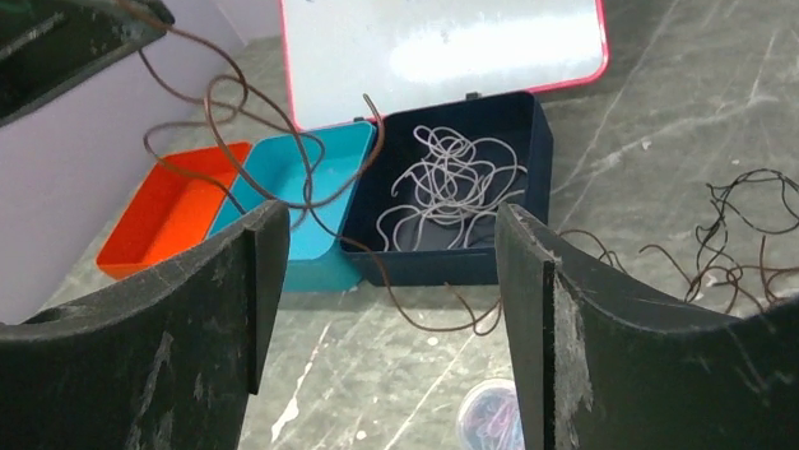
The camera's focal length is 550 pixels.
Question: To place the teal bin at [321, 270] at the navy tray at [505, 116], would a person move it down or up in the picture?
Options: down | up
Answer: up

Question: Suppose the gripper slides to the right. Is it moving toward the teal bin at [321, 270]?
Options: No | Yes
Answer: No

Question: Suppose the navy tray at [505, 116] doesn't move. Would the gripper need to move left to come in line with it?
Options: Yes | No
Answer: No

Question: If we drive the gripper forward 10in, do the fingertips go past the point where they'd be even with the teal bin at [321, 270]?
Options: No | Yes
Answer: Yes

